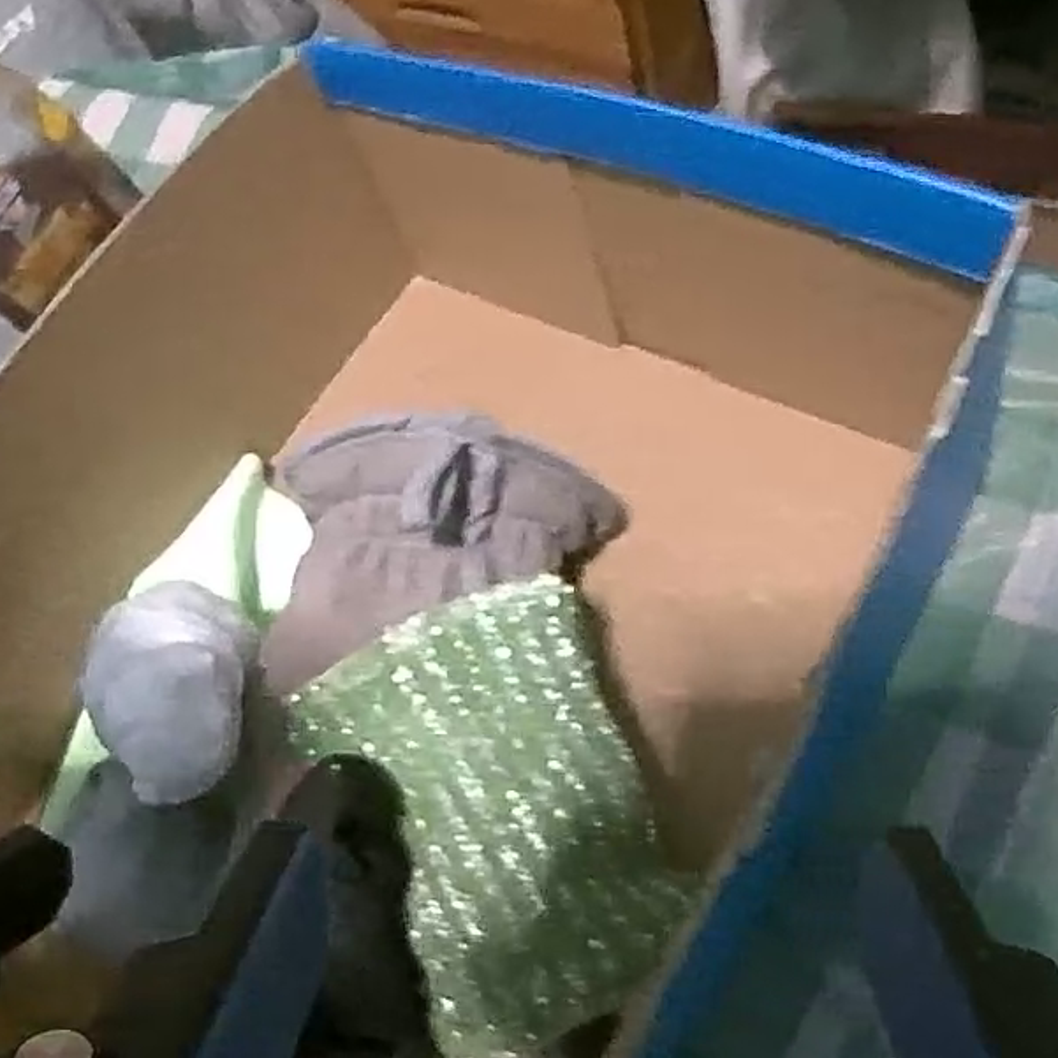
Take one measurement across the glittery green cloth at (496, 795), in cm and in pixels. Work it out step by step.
Real size ≈ 10.2 cm
Endpoints: (412, 618), (600, 1014)
Apparent size = √((600 − 412)² + (1014 − 618)²) = 438 px
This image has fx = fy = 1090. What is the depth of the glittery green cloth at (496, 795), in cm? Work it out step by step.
Distance = focal length × real size / apparent size = 1090 × 10.2 / 438 = 25.4 cm
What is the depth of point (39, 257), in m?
0.31
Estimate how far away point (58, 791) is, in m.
0.32
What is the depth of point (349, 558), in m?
0.28
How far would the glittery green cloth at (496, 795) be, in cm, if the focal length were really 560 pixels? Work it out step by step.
Distance = focal length × real size / apparent size = 560 × 10.2 / 438 = 13.0 cm
